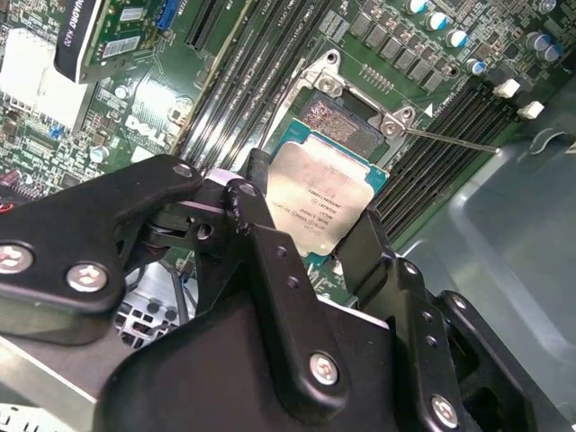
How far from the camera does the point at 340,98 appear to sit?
208 millimetres

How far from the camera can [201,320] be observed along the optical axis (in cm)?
6.8

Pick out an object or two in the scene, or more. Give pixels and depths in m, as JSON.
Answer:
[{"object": "cpu", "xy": [325, 199], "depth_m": 0.142}]

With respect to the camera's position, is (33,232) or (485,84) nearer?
(33,232)

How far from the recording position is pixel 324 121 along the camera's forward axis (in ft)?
0.71

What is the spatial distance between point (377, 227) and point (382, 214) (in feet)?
0.37

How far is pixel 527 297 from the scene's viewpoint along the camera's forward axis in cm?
16.3

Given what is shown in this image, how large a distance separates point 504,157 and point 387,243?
0.468 ft

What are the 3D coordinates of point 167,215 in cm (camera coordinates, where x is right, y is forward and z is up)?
(-3.3, 9.9, 0.0)

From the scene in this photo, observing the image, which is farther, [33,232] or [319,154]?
[319,154]

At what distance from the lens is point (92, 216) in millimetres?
72

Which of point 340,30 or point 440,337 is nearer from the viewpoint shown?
point 440,337

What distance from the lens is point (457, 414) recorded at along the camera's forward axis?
0.07m

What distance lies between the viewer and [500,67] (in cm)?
19.6

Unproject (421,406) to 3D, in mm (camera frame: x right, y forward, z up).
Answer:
(25, 65, -35)

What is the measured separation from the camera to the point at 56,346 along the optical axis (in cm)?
5.7

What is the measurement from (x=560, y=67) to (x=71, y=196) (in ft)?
0.82

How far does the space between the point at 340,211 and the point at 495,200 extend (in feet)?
0.41
